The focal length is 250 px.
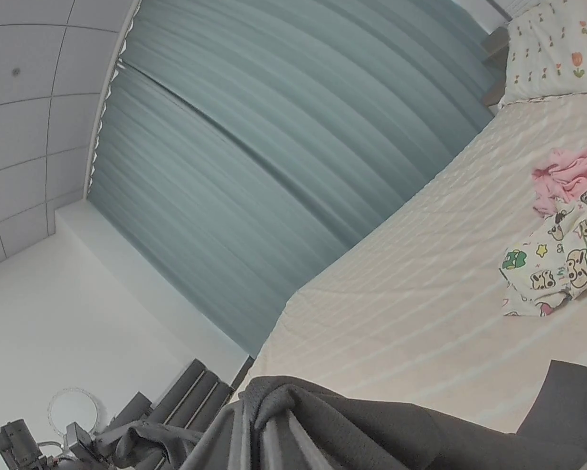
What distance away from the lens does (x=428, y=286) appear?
0.578 meters

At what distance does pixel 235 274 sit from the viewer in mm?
2202

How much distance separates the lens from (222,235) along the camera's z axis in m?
2.073

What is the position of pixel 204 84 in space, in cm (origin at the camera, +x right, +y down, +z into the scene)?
(-59.7, -112.1, 161.4)

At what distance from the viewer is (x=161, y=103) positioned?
1746mm

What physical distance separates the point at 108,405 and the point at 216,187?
2273mm

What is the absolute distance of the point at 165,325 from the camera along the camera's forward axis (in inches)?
84.95

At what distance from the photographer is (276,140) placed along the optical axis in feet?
5.411

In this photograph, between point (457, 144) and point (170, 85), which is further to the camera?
point (170, 85)

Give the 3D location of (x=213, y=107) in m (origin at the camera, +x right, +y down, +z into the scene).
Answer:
(-0.546, -0.951, 1.665)

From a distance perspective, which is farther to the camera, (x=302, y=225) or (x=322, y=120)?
(x=302, y=225)

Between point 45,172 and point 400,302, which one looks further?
point 45,172

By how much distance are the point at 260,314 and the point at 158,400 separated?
139.2cm

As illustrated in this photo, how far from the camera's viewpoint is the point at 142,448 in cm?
20.3

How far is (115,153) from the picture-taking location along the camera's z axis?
2066 millimetres

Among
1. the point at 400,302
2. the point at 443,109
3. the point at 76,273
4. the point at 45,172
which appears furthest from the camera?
the point at 76,273

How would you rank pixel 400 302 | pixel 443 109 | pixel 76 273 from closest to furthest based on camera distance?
pixel 400 302, pixel 443 109, pixel 76 273

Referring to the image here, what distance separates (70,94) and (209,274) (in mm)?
2153

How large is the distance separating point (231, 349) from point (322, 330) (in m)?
2.009

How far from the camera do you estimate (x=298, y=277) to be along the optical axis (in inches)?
79.01

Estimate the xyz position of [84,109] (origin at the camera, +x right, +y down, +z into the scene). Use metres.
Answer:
(-1.877, -1.295, 1.714)

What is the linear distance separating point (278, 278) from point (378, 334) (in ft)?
5.033

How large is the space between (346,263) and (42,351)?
2794mm
